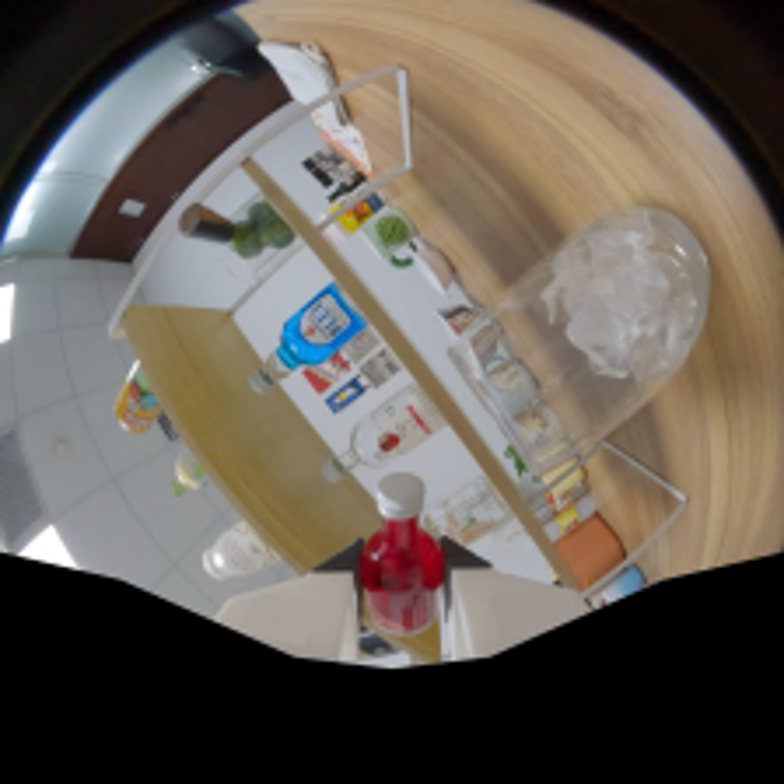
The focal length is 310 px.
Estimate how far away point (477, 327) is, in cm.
9.9
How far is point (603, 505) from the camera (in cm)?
57.1
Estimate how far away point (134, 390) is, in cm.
20.5
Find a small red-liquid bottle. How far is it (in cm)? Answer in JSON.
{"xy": [400, 568], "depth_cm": 10.1}
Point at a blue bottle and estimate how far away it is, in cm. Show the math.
Location: (327, 323)
Edge pixels: (297, 311), (332, 351)
Size in the image = √((332 − 297)² + (351 − 311)²) = 53 px
Actual size ≈ 3.5 cm
Distance = focal length × actual size / size in the image = 310 × 3.5 / 53 = 20.5 cm
